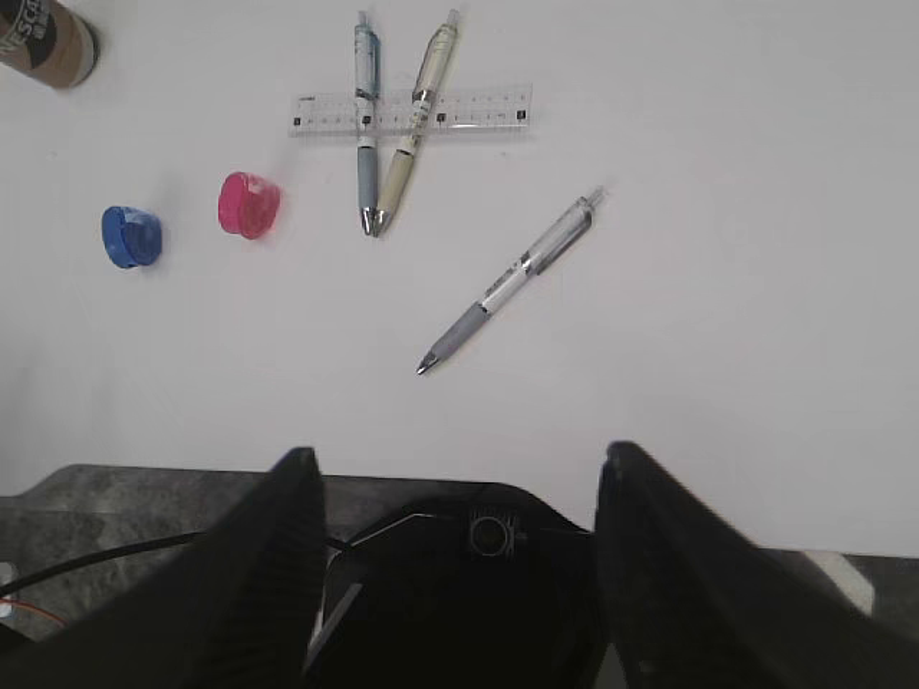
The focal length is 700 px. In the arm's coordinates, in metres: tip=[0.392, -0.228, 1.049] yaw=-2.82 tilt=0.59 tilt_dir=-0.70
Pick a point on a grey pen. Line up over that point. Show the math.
Grey pen: at (576, 221)
Where the gripper would land: (614, 393)
Offset right in the image ~ -0.018 m
Offset up in the image ~ 0.095 m
Image right, in the arm's axes = (cos(yaw), sin(yaw)) = (cos(-2.82), sin(-2.82)) = (-0.949, -0.316)
Image up, in the arm's axes = (-sin(yaw), cos(yaw)) = (0.316, -0.949)
Move = offset right * image right + offset up * image up = -0.018 * (-0.949, -0.316) + 0.095 * (0.316, -0.949) = (0.047, -0.084) m
New position = tip + move = (0.392, -0.228) + (0.047, -0.084) = (0.439, -0.312) m
Distance to move = sqrt(0.047**2 + (-0.084)**2) = 0.096 m
Lined up before the move (within 0.02 m)? 0.096 >= 0.02, so no
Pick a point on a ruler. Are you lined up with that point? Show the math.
Ruler: at (498, 108)
Where the gripper would land: (614, 393)
Offset right in the image ~ -0.064 m
Offset up in the image ~ 0.167 m
Image right, in the arm's axes = (cos(yaw), sin(yaw)) = (cos(-2.82), sin(-2.82)) = (-0.949, -0.316)
Image up, in the arm's axes = (-sin(yaw), cos(yaw)) = (0.316, -0.949)
Move = offset right * image right + offset up * image up = -0.064 * (-0.949, -0.316) + 0.167 * (0.316, -0.949) = (0.114, -0.138) m
New position = tip + move = (0.392, -0.228) + (0.114, -0.138) = (0.506, -0.366) m
Distance to move = sqrt(0.114**2 + (-0.138)**2) = 0.179 m
Lined up (within 0.02 m)? 0.179 >= 0.02, so no
